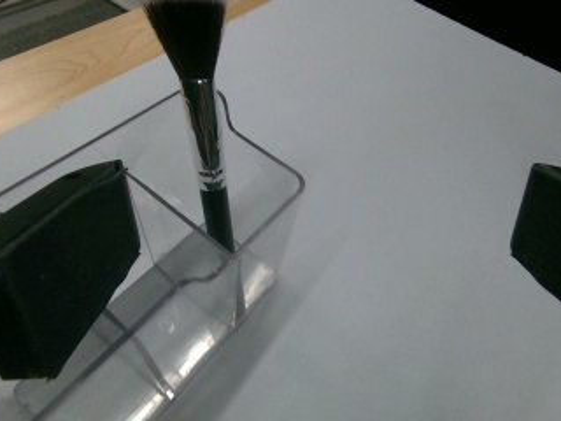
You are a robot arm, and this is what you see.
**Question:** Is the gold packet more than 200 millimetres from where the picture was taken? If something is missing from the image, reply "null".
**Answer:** null

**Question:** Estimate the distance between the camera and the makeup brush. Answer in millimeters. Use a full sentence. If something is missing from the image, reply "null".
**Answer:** Along the camera's viewing axis, the makeup brush is 149 millimetres out.

